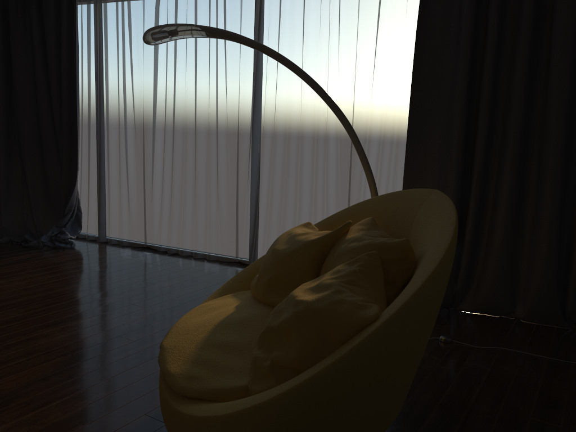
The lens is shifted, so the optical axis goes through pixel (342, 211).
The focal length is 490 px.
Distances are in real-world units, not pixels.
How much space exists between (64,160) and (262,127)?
224 centimetres

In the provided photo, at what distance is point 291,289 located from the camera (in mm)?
2142

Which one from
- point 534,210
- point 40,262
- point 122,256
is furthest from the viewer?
point 122,256

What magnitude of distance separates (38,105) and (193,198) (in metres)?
1.97

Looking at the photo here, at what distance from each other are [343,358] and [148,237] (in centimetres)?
415

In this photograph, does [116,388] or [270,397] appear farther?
[116,388]

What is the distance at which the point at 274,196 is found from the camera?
435 centimetres

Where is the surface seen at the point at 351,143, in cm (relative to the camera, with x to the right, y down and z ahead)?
(7, -55, 404)

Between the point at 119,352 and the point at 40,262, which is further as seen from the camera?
the point at 40,262

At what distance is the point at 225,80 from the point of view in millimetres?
4401

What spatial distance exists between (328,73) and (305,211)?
1.16 m

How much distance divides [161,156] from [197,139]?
1.68 ft

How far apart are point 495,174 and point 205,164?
2.66 metres

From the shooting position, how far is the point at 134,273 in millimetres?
4180

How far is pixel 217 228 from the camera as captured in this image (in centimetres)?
467

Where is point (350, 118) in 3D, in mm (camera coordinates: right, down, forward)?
(64, -752, 4016)

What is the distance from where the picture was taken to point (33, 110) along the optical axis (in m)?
5.21

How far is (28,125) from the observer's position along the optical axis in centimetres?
521

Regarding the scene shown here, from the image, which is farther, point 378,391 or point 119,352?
point 119,352

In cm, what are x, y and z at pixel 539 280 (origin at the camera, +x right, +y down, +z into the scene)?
(132, 47, 330)

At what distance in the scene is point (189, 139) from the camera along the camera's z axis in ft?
15.3

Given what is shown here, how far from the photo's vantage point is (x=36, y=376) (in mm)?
2378

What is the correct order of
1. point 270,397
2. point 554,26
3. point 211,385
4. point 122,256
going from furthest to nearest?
point 122,256 → point 554,26 → point 211,385 → point 270,397
